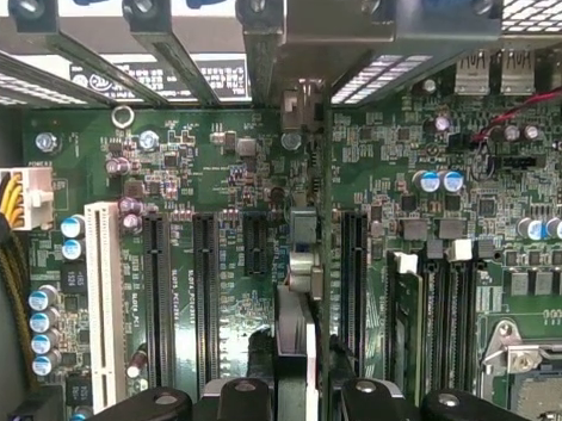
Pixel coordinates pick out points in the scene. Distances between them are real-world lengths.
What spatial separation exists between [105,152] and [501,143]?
0.539ft

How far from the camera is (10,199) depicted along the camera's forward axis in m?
0.163

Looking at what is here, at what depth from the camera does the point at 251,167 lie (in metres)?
0.194

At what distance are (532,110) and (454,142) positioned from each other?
3.8cm

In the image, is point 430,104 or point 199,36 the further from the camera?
point 430,104

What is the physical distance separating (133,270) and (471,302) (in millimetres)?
143

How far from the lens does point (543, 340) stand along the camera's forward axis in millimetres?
206

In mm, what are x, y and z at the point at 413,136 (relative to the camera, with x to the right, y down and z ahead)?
(55, -31, 196)

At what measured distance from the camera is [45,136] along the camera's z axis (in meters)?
0.189

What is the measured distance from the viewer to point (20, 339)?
194mm

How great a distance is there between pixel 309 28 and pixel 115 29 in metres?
0.038

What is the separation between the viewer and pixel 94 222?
7.18 inches

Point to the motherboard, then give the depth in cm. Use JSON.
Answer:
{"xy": [217, 168], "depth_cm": 19.4}

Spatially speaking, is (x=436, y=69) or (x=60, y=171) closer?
(x=436, y=69)

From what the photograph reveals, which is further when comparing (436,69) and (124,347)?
(124,347)

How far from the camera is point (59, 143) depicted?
0.622 feet

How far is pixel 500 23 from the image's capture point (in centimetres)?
8.6

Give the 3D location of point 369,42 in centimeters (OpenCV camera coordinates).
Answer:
(1.6, -3.1, 8.7)

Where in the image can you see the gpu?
(298,329)
